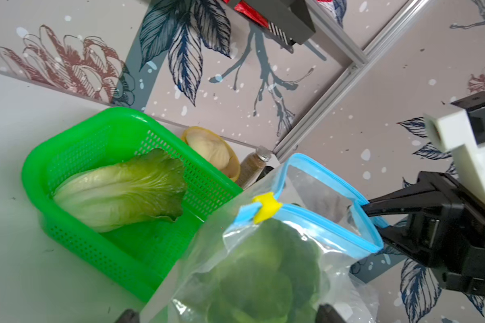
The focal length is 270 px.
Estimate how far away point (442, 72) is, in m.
0.74
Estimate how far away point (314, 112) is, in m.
1.00
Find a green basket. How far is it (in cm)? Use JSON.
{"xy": [136, 133], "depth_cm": 50.4}
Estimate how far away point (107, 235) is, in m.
0.42
